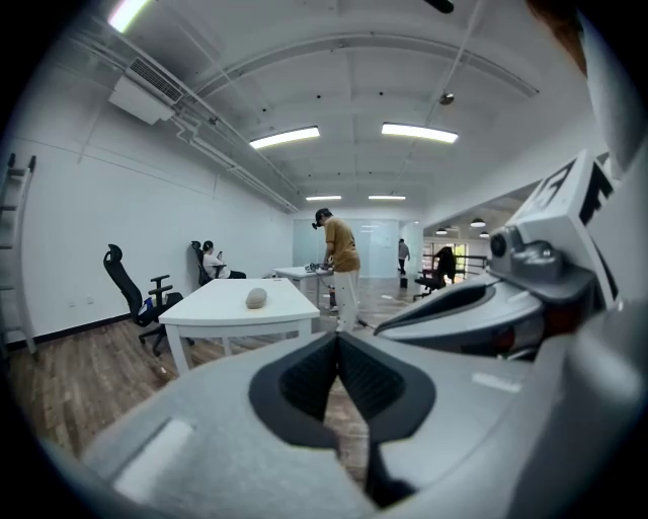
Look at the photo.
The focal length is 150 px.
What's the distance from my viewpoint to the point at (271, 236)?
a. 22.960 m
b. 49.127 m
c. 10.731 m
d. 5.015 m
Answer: d.
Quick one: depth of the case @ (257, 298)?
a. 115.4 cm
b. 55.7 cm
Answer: b.
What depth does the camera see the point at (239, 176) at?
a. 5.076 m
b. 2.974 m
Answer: b.
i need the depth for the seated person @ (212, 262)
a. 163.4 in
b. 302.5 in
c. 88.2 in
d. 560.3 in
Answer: c.
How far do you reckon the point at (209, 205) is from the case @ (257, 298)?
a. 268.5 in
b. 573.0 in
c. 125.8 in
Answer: c.
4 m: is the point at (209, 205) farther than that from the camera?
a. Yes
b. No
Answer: b.
